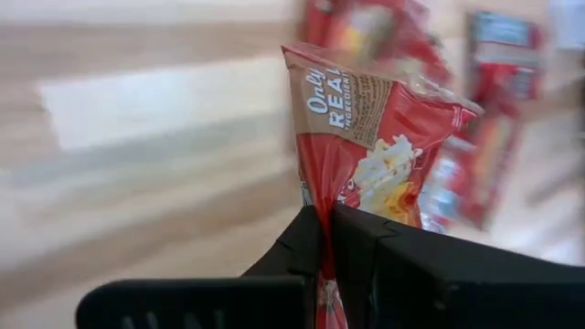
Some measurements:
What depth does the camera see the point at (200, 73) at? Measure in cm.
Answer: 22.4
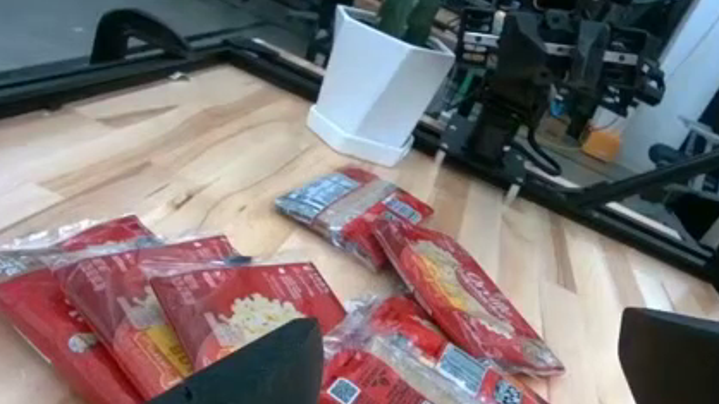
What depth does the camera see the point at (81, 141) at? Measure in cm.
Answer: 48.2
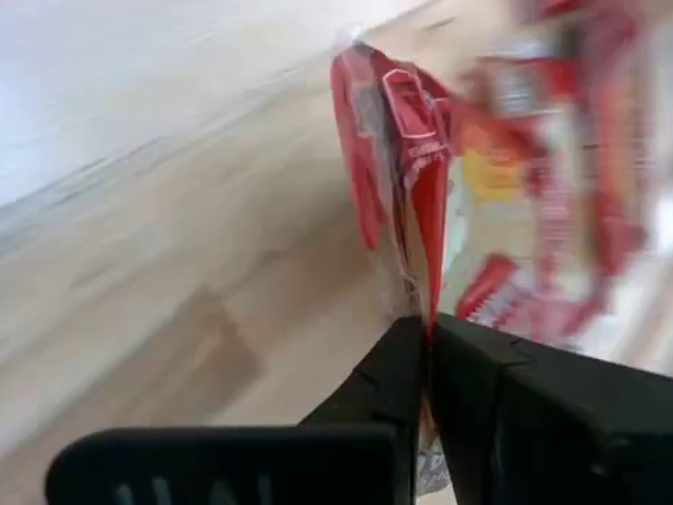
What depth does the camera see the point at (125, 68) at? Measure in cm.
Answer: 14.5
